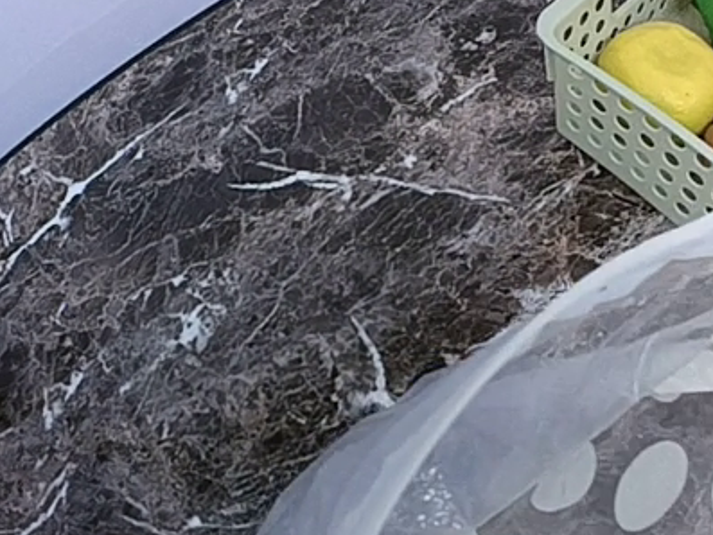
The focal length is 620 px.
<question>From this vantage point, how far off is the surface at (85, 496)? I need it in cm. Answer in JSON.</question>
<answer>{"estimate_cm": 32.4}</answer>
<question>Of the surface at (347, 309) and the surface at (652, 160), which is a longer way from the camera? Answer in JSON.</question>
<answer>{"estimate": "surface at (347, 309)"}</answer>
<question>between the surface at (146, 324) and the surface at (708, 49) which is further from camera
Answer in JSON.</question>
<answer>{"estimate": "surface at (146, 324)"}</answer>
